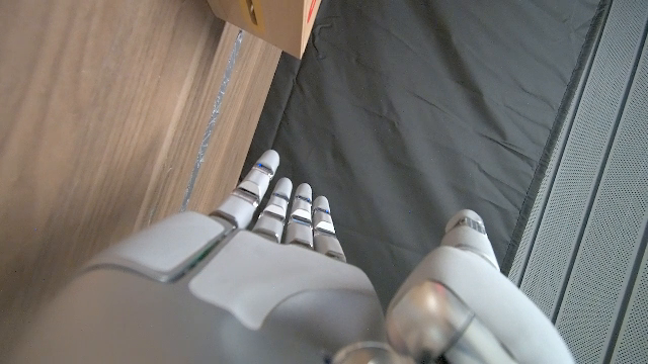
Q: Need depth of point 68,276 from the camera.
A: 6.0 inches
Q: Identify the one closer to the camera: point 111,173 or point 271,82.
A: point 111,173
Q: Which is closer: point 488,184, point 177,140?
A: point 177,140
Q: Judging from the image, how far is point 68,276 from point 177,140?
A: 5.0 inches
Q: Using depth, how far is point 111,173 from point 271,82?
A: 17.7 inches
